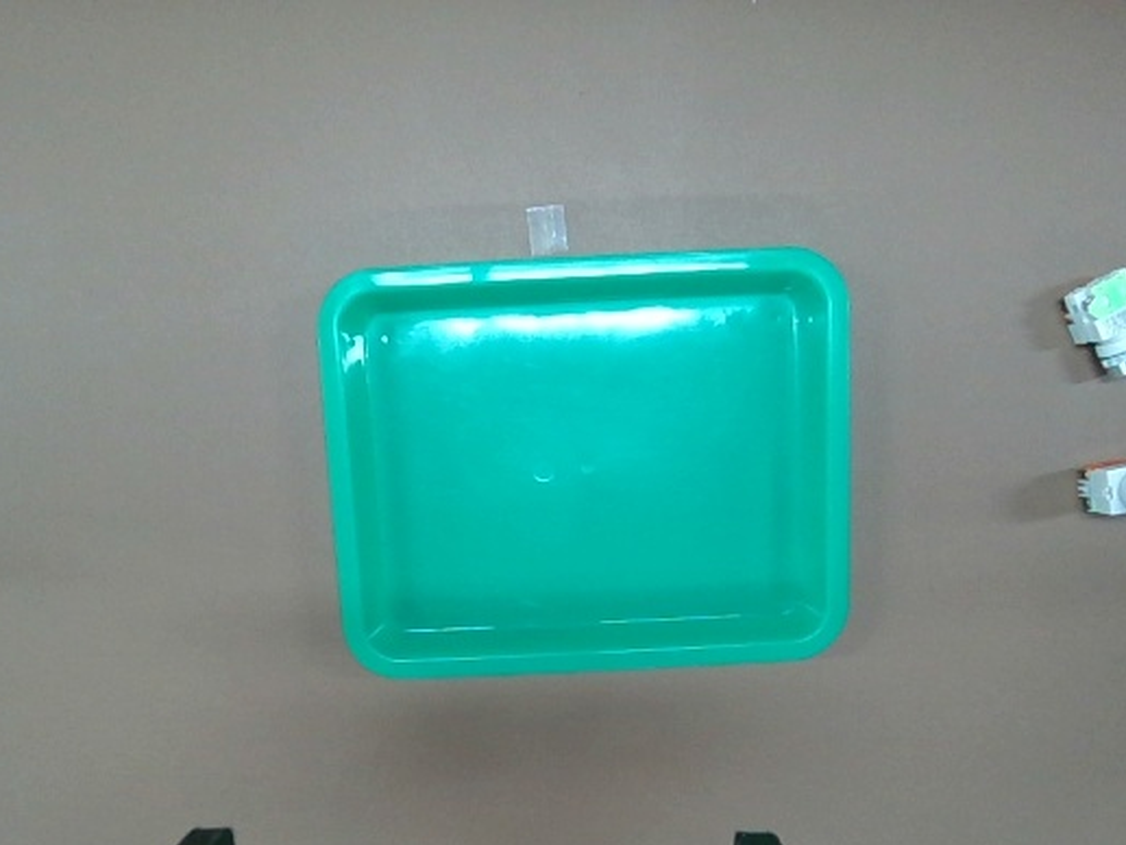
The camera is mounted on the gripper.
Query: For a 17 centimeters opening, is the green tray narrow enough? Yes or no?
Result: No.
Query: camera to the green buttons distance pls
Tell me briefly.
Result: About 53.7 centimeters from the camera.
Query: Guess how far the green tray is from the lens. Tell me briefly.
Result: Roughly 56.5 centimeters.
